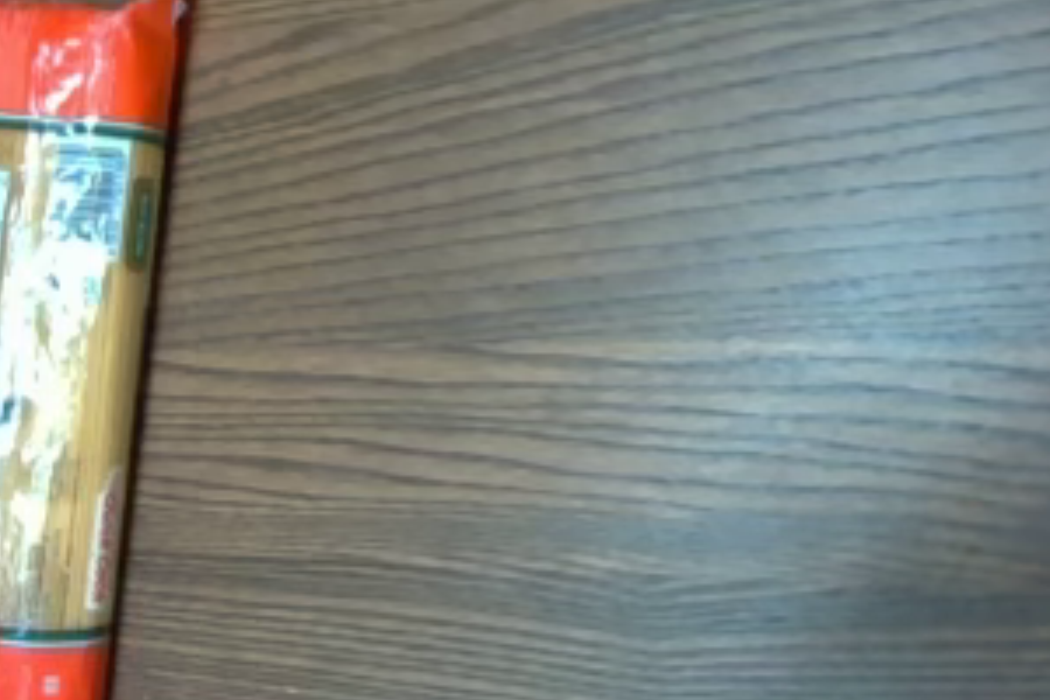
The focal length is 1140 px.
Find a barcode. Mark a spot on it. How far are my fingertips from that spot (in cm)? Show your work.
Where the fingertips would meet: at (523, 646), depth ~ 9.5 cm
Barcode: at (89, 162), depth ~ 40.6 cm
Ahead = object depth - fingertip depth = 40.6 - 9.5 = 31.1 cm
Right of the fingertips ~ -15.6 cm
Down from the fingertips ~ -5.9 cm
Distance = sqrt(ahead**2 + right**2 + down**2) = sqrt(31.1**2 + (-15.6)**2 + (-5.9)**2) = 35.3 cm
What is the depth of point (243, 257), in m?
0.419
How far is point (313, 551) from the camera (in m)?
0.394
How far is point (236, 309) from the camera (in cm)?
41.7
